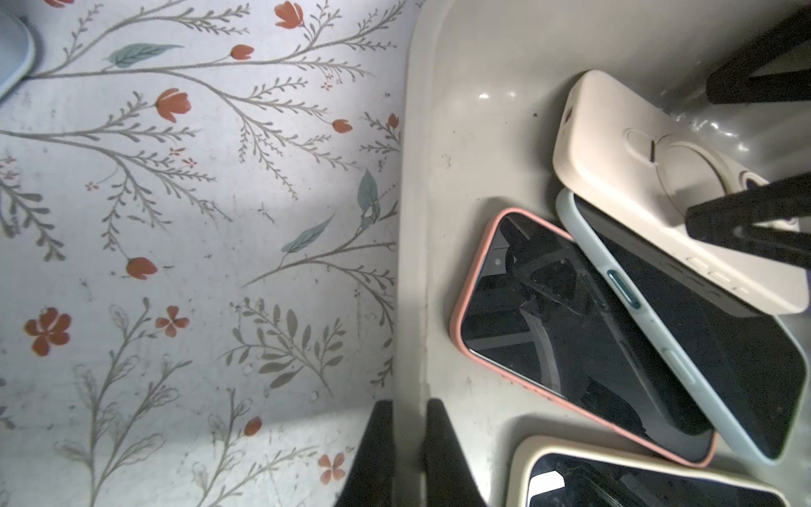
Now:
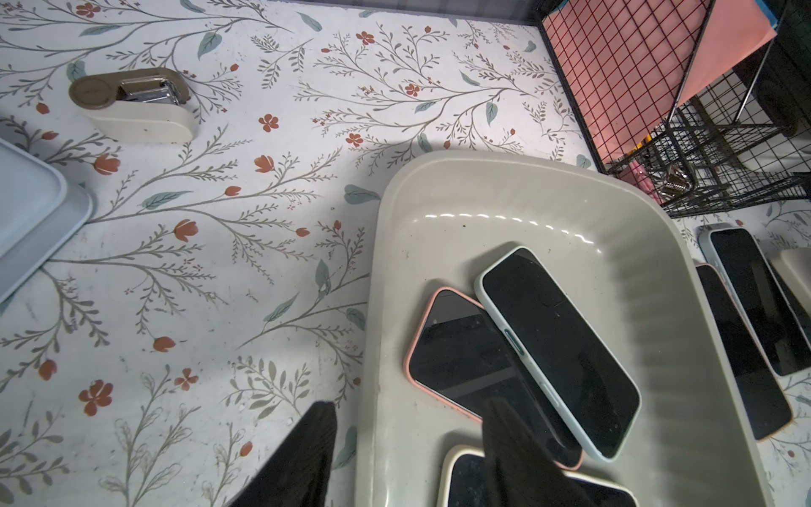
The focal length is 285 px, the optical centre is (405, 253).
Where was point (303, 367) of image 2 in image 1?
[336, 324]
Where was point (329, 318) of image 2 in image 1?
[375, 258]
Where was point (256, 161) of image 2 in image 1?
[277, 10]
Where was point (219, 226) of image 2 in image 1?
[220, 103]
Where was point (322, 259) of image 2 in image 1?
[368, 170]
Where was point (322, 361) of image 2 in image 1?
[363, 319]
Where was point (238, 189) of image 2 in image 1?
[250, 50]
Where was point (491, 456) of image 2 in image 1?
on the gripper
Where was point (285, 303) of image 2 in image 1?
[313, 230]
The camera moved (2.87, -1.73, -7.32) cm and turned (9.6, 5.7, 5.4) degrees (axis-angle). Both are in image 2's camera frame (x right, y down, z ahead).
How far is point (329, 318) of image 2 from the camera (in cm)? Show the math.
Match in image 1: (375, 258)
Lens distortion: small
Corrected for the turn = (375, 258) rotated by (-9.6, -5.7, -5.4) degrees = (348, 311)
Shift in x = 348 − 329 = 19 px
Pixels from centre = 348 − 405 = -57 px
Depth = (focal length × move right − pixels from centre × move ahead) / shift = (285 × 2.87 − (-57) × (-7.32)) / 19 = (817.95 − 417.24) / 19 = 400.71 / 19 = 21.1 cm
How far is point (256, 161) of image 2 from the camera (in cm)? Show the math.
Match in image 1: (277, 10)
Lens distortion: small, but non-square pixels can throw off triangulation
Depth ≈ 23.6 cm
